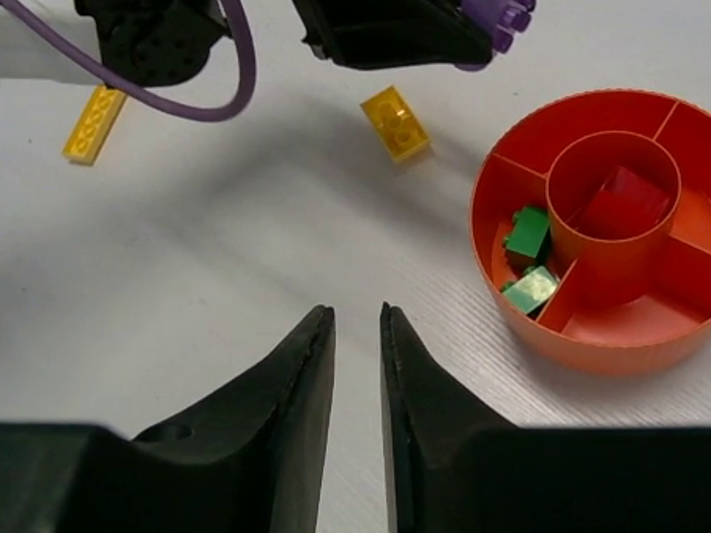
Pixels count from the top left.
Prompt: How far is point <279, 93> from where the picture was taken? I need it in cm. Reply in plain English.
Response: Point <279, 93> sits 55.0 cm from the camera.

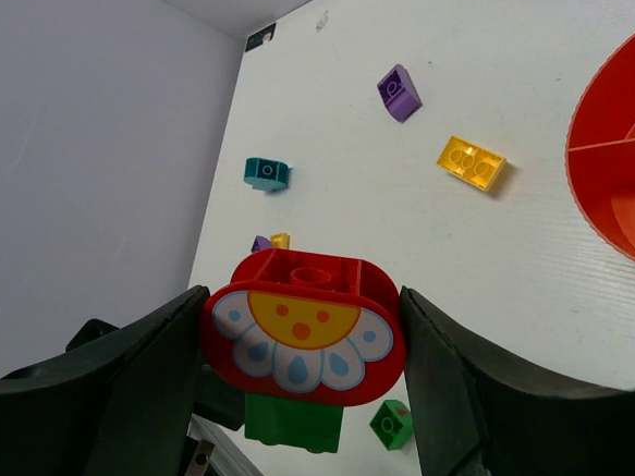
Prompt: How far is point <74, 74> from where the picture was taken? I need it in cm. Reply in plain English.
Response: Point <74, 74> sits 74.8 cm from the camera.

